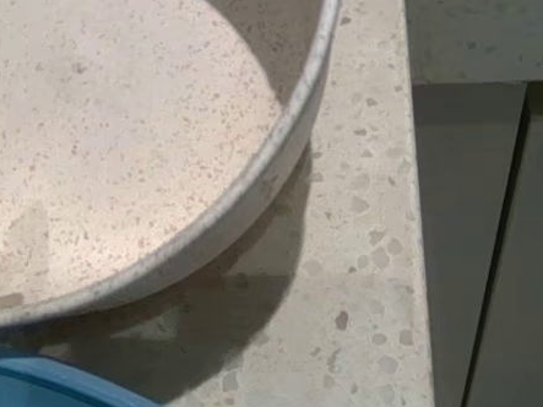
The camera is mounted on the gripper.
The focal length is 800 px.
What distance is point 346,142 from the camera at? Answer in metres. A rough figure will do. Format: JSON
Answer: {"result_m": 0.17}
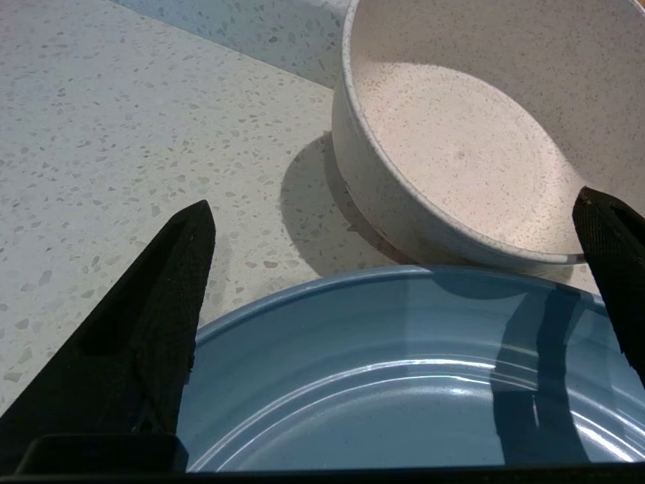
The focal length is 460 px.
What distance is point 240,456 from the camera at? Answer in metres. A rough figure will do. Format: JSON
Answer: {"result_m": 0.11}
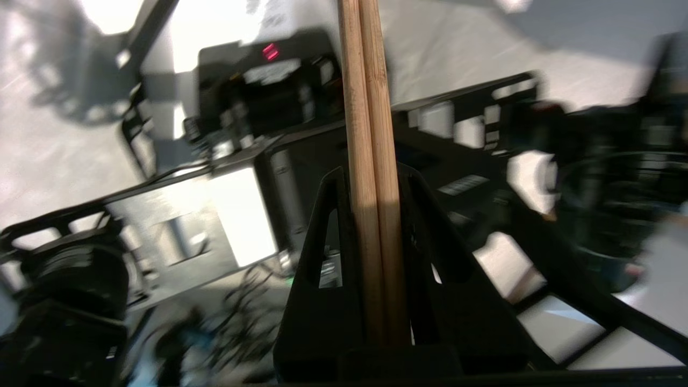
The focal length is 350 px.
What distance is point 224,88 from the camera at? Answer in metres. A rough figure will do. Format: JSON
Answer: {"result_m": 0.64}
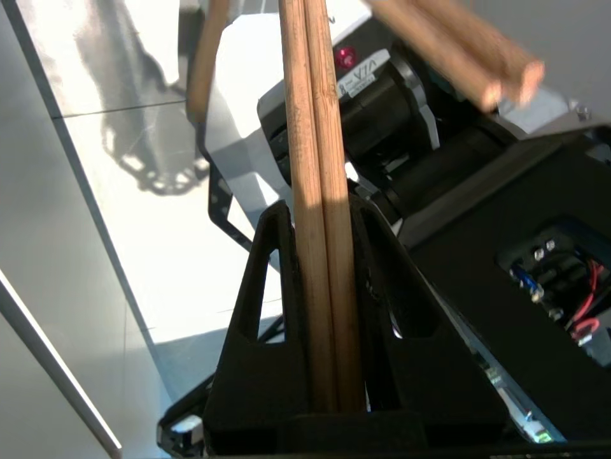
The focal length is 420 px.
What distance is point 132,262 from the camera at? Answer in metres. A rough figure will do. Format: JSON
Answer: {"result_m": 0.92}
